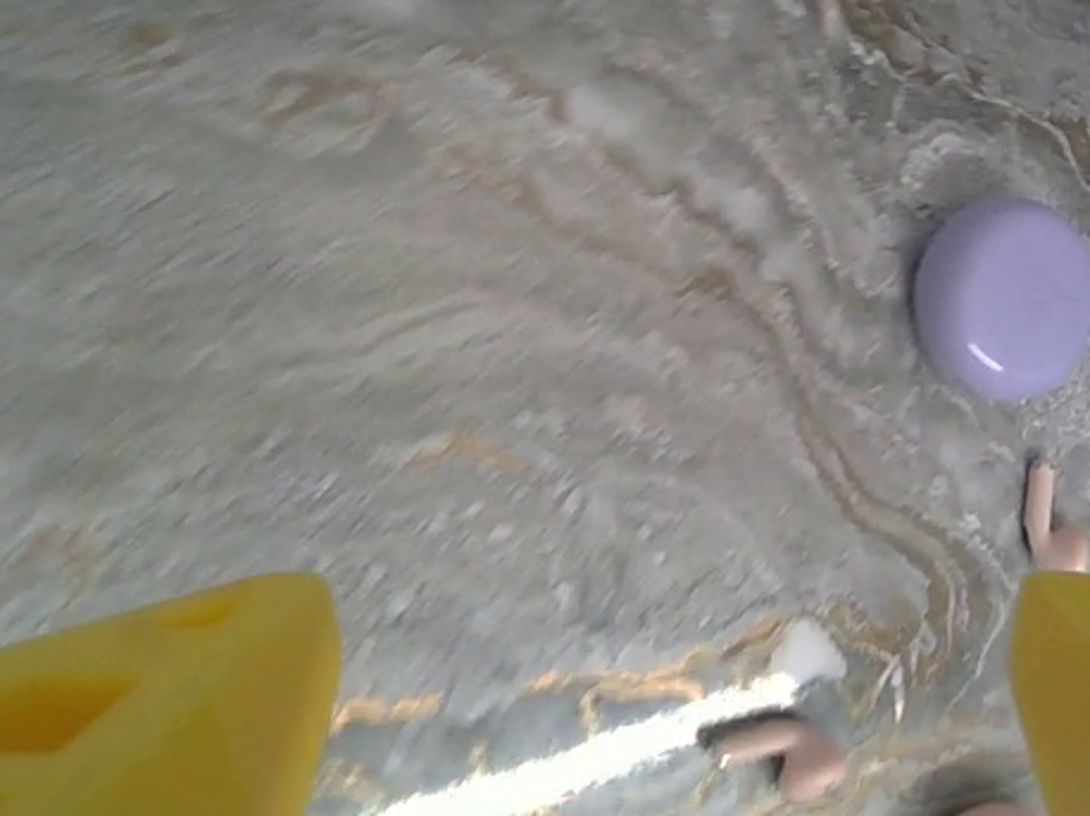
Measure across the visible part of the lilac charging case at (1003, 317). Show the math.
Physical size ≈ 4.9 cm
Edge pixels: (1003, 198), (1003, 398)
Apparent size = 398 − 198 = 200 px
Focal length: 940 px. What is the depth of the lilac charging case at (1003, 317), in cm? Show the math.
Depth = focal length × physical size / apparent size = 940 × 4.9 / 200 = 23.0 cm
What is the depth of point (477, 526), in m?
0.186
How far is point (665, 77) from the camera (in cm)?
20.3
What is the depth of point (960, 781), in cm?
24.6
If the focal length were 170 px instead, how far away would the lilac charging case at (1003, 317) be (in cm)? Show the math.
Depth = focal length × physical size / apparent size = 170 × 4.9 / 200 = 4.2 cm
